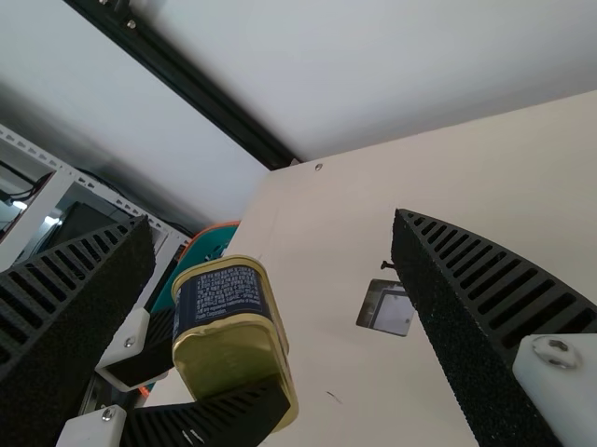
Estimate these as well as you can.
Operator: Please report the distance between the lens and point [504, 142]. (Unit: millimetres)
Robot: 351 millimetres
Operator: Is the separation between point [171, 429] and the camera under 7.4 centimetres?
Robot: no
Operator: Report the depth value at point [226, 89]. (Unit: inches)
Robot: 24.7 inches
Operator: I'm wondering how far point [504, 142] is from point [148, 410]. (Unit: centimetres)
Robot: 36.5 centimetres
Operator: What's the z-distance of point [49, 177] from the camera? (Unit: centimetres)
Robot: 106.1 centimetres
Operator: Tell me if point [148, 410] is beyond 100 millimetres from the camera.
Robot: yes
